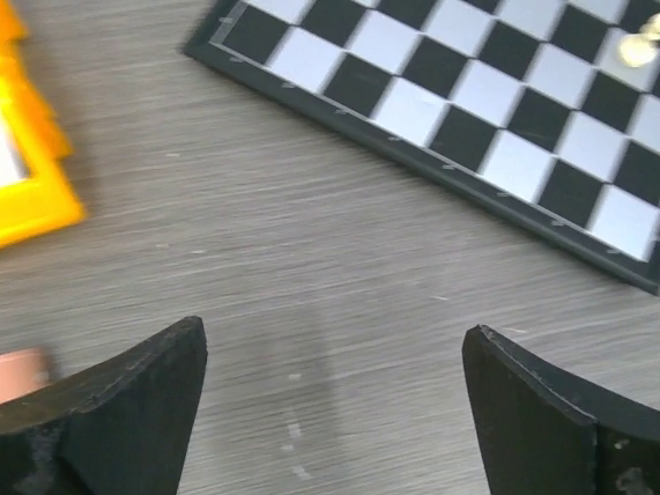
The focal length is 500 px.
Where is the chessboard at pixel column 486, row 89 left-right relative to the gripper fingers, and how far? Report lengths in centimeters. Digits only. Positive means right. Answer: 9
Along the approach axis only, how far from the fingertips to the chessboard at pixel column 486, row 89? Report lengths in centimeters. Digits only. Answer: 20
